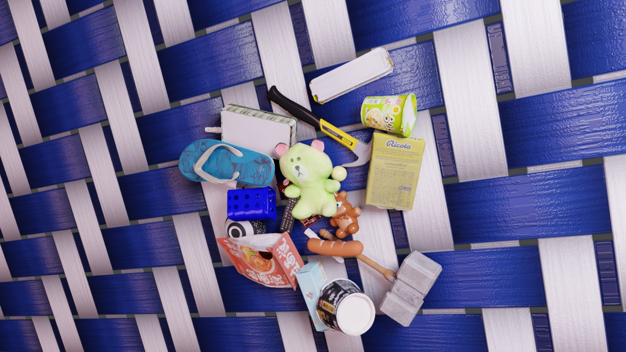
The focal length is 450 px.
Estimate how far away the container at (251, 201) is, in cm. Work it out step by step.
Edges: (227, 203), (276, 203)
Real size across the view ~ 13.2 cm
Size in the image = 276 - 227 = 49 px
Depth = focal length * real size / size in the image = 450 * 13.2 / 49 = 121.2 cm
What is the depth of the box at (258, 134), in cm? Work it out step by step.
Edges: (220, 123), (296, 140)
Real size across the view ~ 20.2 cm
Size in the image = sqrt((296 - 220)**2 + (140 - 123)**2) = 78 px
Depth = focal length * real size / size in the image = 450 * 20.2 / 78 = 116.5 cm
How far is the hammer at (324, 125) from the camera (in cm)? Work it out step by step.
Edges: (267, 97), (370, 156)
Real size across the view ~ 30.2 cm
Size in the image = sqrt((370 - 267)**2 + (156 - 97)**2) = 119 px
Depth = focal length * real size / size in the image = 450 * 30.2 / 119 = 114.2 cm
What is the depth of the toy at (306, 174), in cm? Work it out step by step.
Edges: (299, 142), (299, 219)
Real size across the view ~ 19.2 cm
Size in the image = 219 - 142 = 77 px
Depth = focal length * real size / size in the image = 450 * 19.2 / 77 = 112.2 cm
